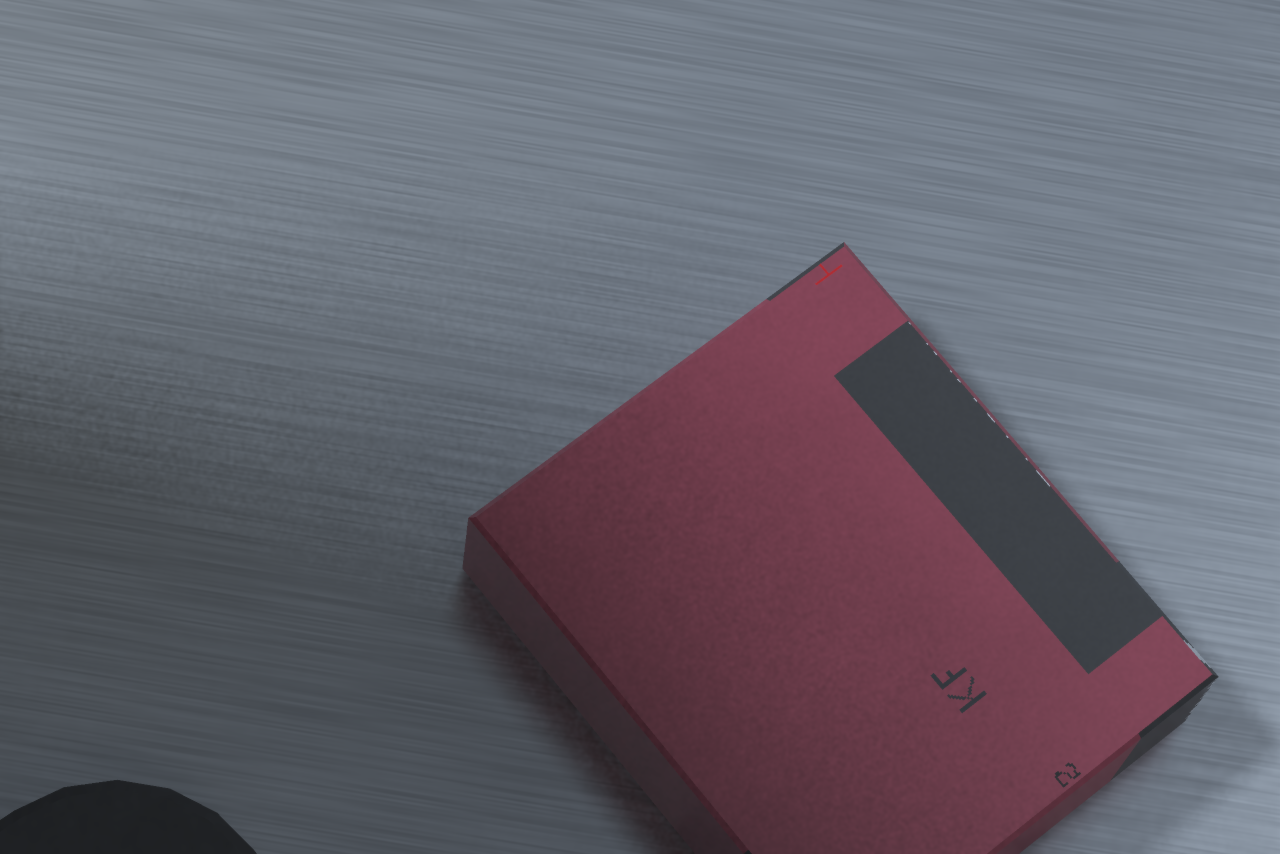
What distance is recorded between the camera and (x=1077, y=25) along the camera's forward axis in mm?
674

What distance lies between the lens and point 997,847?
0.60 m

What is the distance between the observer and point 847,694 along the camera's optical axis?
23.82 inches

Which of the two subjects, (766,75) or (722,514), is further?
(766,75)

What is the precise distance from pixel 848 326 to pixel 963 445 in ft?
0.08

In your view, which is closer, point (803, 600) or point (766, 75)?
point (803, 600)

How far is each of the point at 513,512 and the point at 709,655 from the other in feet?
0.12

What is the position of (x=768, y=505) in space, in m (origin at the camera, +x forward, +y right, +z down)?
(0.614, 0.019, 0.012)

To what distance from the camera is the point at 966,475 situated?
61.8cm

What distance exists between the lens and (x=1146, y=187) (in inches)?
26.20

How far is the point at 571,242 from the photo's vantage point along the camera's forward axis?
655mm

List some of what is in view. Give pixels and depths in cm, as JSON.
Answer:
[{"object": "box", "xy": [832, 596], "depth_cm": 61.0}]

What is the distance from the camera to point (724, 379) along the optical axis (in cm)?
62.0

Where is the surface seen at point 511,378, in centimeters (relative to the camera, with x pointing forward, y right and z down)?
(64.6, -2.0, -0.8)

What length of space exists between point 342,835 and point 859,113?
0.15 metres

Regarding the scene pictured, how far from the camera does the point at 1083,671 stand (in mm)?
609

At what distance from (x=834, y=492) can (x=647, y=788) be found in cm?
5.3
